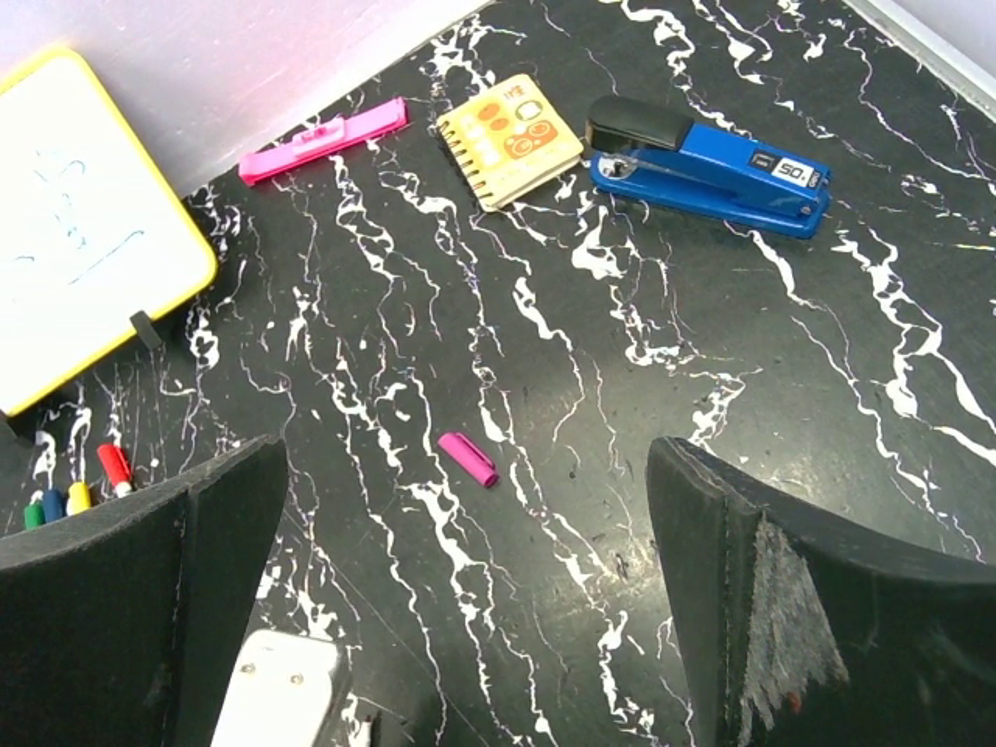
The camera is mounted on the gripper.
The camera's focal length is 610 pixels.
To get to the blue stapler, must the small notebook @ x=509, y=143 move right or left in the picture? right
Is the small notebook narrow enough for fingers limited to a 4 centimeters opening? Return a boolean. false
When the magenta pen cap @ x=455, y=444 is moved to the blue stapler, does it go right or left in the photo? right
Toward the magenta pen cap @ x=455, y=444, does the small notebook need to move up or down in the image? down
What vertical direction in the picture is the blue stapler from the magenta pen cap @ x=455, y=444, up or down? up
